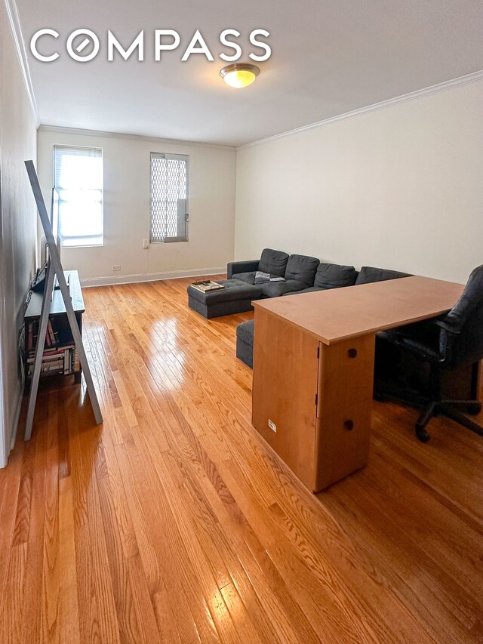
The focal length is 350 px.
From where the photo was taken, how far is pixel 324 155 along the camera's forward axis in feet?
16.4

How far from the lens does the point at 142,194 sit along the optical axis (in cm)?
645

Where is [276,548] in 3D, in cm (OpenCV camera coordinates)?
(15, 98, 152)

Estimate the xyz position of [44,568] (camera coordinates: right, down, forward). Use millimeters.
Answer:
(-786, 983, 1407)

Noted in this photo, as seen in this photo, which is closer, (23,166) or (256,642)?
(256,642)

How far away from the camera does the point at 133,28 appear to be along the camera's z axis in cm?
253

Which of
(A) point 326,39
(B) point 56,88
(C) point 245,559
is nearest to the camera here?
(C) point 245,559

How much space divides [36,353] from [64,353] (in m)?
0.69

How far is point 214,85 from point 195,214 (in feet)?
11.6

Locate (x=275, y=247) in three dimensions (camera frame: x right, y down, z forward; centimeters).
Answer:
(60, -134, 633)

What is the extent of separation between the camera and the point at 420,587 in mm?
1366

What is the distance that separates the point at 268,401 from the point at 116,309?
3.59 metres

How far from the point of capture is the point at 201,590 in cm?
134

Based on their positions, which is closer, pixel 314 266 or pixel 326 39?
pixel 326 39

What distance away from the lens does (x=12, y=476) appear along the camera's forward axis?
6.20 feet

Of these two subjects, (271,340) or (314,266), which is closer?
(271,340)

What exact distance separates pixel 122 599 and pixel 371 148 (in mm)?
4770

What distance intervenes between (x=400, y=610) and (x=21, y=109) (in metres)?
4.37

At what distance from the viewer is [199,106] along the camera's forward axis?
4348 millimetres

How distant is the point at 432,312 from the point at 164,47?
2854 mm

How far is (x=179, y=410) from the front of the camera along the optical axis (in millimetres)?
2572

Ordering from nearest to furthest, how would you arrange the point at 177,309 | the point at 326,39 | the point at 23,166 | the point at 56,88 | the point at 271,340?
the point at 271,340, the point at 326,39, the point at 23,166, the point at 56,88, the point at 177,309

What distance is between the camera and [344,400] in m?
1.77
